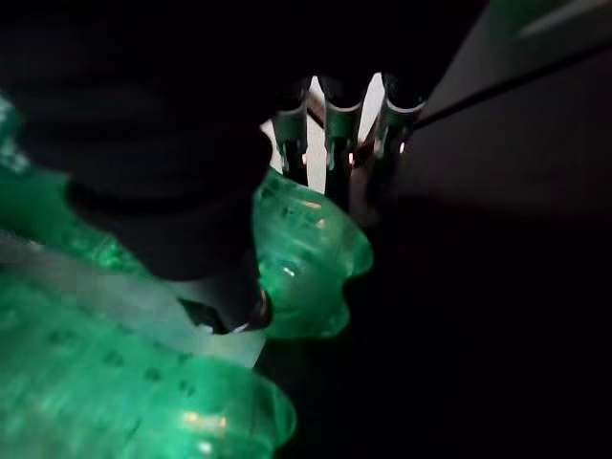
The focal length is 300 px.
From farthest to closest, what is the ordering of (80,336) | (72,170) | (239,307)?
(80,336), (239,307), (72,170)

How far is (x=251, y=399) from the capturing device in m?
0.110

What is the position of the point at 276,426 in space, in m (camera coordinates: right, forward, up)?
(-0.005, 0.111, -0.067)

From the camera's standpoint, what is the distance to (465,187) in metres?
0.122

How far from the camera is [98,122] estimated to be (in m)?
0.043

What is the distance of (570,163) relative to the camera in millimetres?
94

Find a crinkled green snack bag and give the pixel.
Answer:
(306, 252)

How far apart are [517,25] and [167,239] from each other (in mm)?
169

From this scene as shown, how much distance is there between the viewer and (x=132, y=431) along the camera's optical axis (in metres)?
0.099

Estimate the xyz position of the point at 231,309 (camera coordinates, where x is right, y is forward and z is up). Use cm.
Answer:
(-1.7, 8.4, -1.8)

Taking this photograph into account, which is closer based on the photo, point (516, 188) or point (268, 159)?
point (268, 159)

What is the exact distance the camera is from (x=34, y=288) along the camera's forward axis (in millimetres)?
116

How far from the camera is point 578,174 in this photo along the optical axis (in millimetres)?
92

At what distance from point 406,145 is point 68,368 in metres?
0.173

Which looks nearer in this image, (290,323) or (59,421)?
(59,421)

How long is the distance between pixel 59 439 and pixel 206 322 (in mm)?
61

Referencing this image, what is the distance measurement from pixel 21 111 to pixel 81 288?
0.334 ft

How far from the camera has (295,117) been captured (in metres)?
0.126
